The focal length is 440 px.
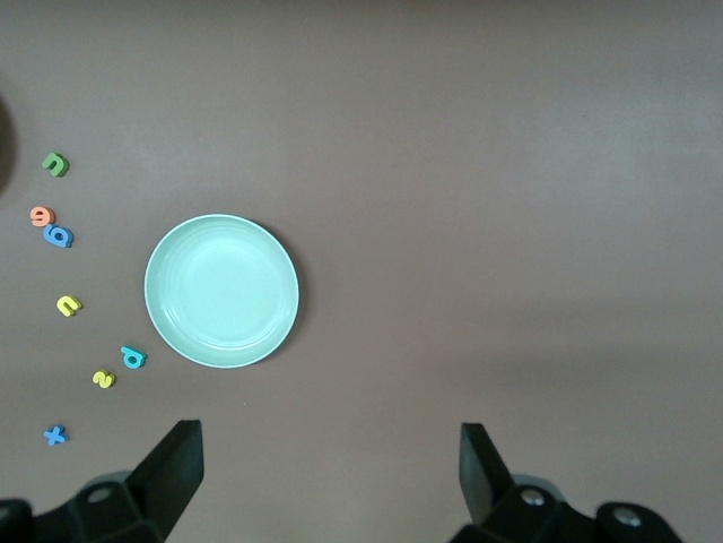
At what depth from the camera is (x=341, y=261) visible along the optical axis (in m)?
0.569

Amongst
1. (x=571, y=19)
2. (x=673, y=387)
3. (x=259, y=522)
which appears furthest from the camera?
(x=259, y=522)

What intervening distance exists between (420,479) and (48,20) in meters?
0.764

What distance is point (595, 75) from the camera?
20.85 inches

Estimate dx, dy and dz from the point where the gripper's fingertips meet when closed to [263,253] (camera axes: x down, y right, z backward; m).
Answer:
(-0.085, -0.118, -0.398)

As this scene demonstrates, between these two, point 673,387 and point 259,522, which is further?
point 259,522

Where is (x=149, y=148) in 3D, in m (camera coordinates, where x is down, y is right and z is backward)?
(-0.159, -0.275, -0.555)

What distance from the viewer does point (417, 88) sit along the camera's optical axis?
1.762 ft

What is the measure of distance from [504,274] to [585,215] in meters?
0.126

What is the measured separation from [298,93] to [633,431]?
62.9cm

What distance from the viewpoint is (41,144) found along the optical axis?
557mm

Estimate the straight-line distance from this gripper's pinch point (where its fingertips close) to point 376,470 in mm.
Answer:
494

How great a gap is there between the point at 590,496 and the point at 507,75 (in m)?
0.575

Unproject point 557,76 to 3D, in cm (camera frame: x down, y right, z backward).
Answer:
(-24.1, 23.6, -53.1)

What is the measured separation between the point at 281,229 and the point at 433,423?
13.05 inches

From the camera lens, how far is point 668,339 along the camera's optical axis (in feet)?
1.875

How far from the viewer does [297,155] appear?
552 mm

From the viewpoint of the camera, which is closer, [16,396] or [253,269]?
[253,269]

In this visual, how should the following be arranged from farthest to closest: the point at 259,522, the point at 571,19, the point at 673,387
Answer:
the point at 259,522 → the point at 673,387 → the point at 571,19

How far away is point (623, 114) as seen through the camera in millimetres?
535

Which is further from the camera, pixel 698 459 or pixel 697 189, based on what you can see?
pixel 698 459

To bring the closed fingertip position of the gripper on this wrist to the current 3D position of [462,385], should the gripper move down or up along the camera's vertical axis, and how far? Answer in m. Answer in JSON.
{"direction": "down", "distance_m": 0.091}

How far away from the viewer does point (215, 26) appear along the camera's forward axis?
1.748 feet

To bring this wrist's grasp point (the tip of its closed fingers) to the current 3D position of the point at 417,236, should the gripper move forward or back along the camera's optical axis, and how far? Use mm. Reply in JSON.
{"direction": "forward", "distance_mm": 399}

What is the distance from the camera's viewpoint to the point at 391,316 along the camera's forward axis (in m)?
0.577

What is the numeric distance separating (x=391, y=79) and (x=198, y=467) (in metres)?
0.502

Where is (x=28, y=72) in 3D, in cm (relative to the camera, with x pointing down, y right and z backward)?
(-25.2, -42.2, -54.5)
